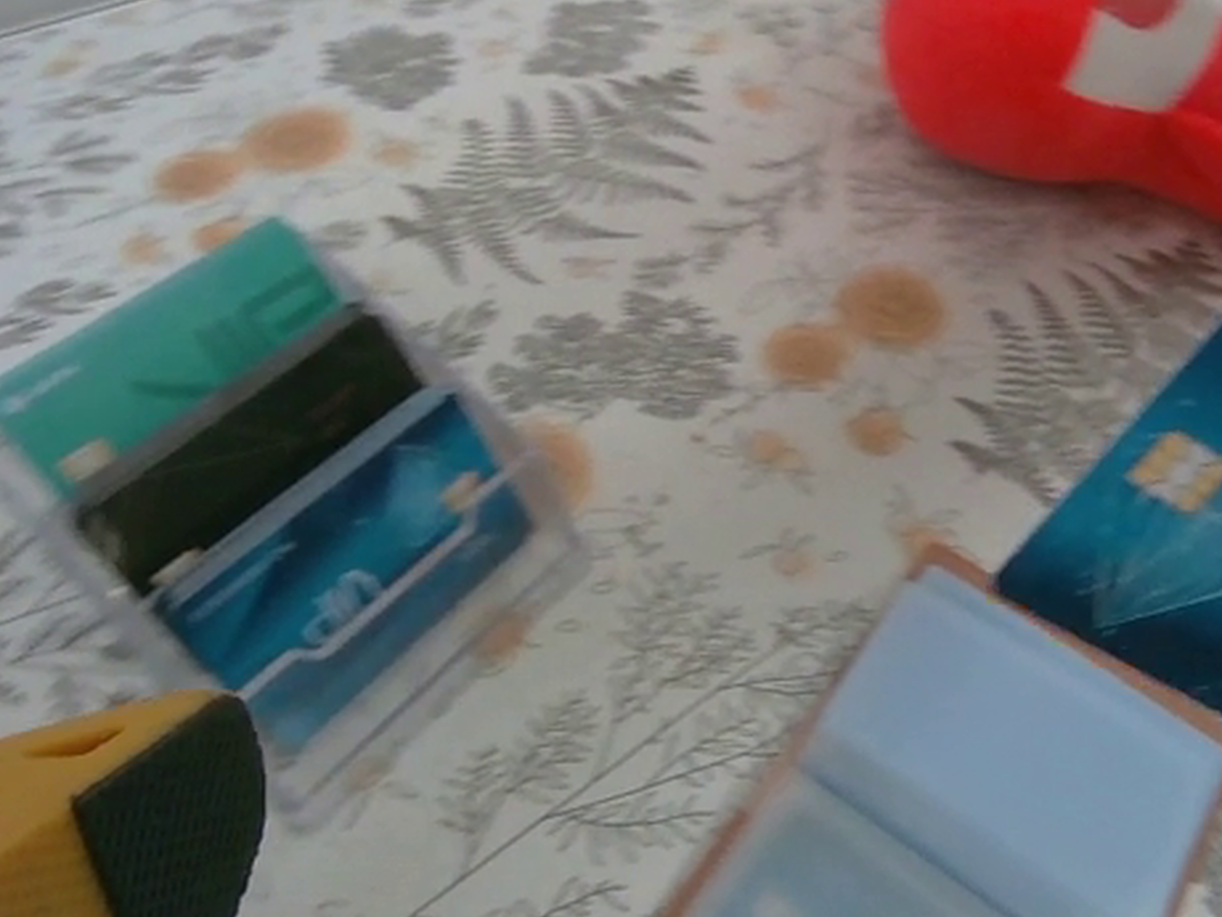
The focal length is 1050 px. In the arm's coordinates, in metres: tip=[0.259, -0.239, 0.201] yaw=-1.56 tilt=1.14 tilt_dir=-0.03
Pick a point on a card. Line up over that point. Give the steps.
Card: pixel (149, 361)
Where the gripper would land: below the image
Offset right in the image ≈ -0.152 m
Offset up in the image ≈ 0.143 m
Image right, in the arm's axes = (cos(yaw), sin(yaw)) = (cos(-1.56), sin(-1.56)) = (0.011, -1.000)
Image up, in the arm's axes = (-sin(yaw), cos(yaw)) = (1.000, 0.011)
Move = offset right * image right + offset up * image up = -0.152 * (0.011, -1.000) + 0.143 * (1.000, 0.011) = (0.141, 0.154) m
New position = tip + move = (0.259, -0.239) + (0.141, 0.154) = (0.400, -0.085) m
Length of the move = sqrt(0.141^2 + 0.154^2) = 0.209 m
Lined up before moving (within 0.02 m)? 0.209 >= 0.02, so no
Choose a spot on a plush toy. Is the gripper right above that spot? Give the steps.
Plush toy: pixel (1051, 56)
Where the gripper would land: below the image
Offset right in the image ≈ 0.112 m
Offset up in the image ≈ 0.277 m
Image right, in the arm's axes = (cos(yaw), sin(yaw)) = (cos(-1.56), sin(-1.56)) = (0.011, -1.000)
Image up, in the arm's axes = (-sin(yaw), cos(yaw)) = (1.000, 0.011)
Move = offset right * image right + offset up * image up = 0.112 * (0.011, -1.000) + 0.277 * (1.000, 0.011) = (0.278, -0.109) m
New position = tip + move = (0.259, -0.239) + (0.278, -0.109) = (0.537, -0.348) m
Length of the move = sqrt(0.278^2 + (-0.109)^2) = 0.299 m
Lined up (within 0.02 m)? 0.299 >= 0.02, so no
